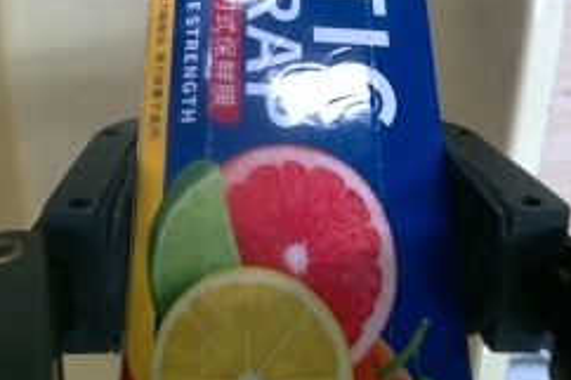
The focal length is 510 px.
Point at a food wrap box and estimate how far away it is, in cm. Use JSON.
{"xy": [293, 305], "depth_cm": 7.5}
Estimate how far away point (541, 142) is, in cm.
11.5
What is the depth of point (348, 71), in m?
0.091
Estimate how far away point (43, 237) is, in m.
0.071
